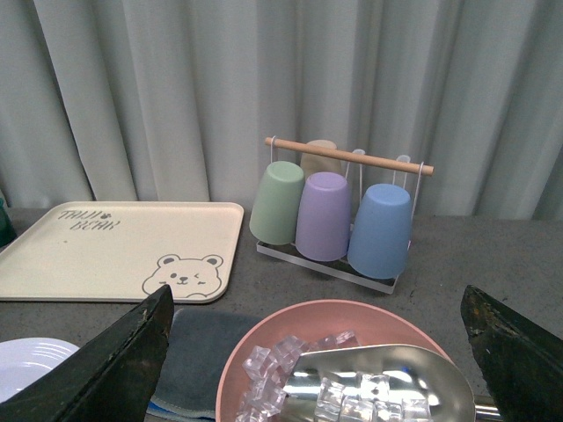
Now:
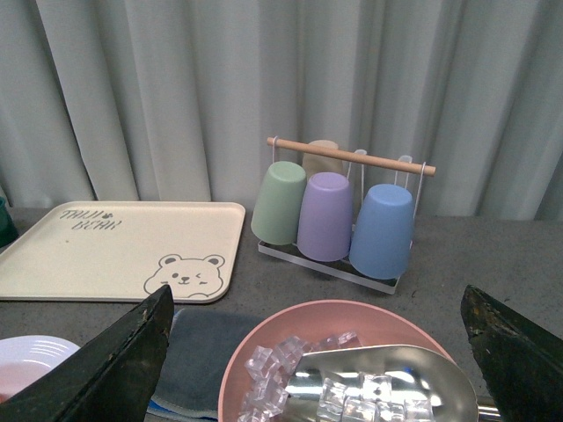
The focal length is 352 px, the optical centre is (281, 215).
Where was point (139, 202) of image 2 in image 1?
[137, 202]
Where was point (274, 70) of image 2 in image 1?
[272, 70]
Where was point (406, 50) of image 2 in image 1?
[404, 50]
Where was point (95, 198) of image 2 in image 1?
[93, 198]
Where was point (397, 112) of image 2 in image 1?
[395, 112]
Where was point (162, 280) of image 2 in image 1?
[160, 281]
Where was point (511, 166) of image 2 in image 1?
[509, 166]
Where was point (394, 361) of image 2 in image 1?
[392, 361]
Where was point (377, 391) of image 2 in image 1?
[375, 391]
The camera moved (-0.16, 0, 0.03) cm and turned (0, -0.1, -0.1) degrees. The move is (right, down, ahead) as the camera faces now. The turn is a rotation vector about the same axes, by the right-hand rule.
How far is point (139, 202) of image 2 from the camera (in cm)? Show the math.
In image 1: (137, 202)
Lens distortion: small
With the camera's turn undone = (137, 202) rotated by (0, 0.1, 0.1) degrees = (138, 202)
Disparity in x = 138 - 139 = -1 px, too small to triangulate
Estimated depth ≈ 71.8 cm
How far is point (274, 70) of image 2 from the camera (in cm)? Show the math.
In image 1: (272, 70)
Lens distortion: small
With the camera's turn undone = (272, 70) rotated by (0, 0.1, 0.1) degrees = (273, 70)
Disparity in x = 273 - 274 = -1 px, too small to triangulate
Estimated depth ≈ 56.2 cm
